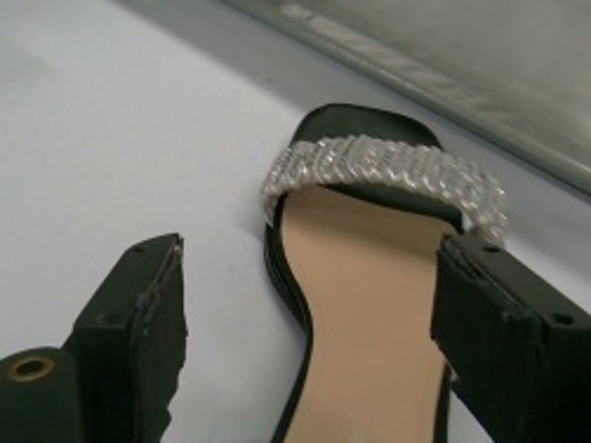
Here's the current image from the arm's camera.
Prompt: Looking at this photo, would you say the point at column 177, row 137 is nearer to the camera than the point at column 302, row 328?
Response: No.

Prompt: Depth of the point at column 585, row 331 from the viewer (cm)? Reply in plain English.
Response: Relative to the camera, the point at column 585, row 331 sits at a depth of 6.9 centimetres.

Prompt: Checking: how far is the point at column 566, row 324 from my camera right now (cm)? Reply in plain English.
Response: The estimated depth of the point at column 566, row 324 from the camera is 7.2 centimetres.

Prompt: Kindly provide the distance between the point at column 354, row 418 and the sandal near column 363, row 314. (in cm) Reply in plain English.
Response: Taking depth into account, the point at column 354, row 418 and the sandal near column 363, row 314 are 4.0 centimetres apart.

Prompt: What's the z-distance of the sandal near column 363, row 314 from the camera (cm)? Reply in plain English.
Response: The image puts the sandal near column 363, row 314 at a depth of 19.1 centimetres.

Prompt: Under 7 centimetres from the camera, the point at column 354, row 418?
Response: No.

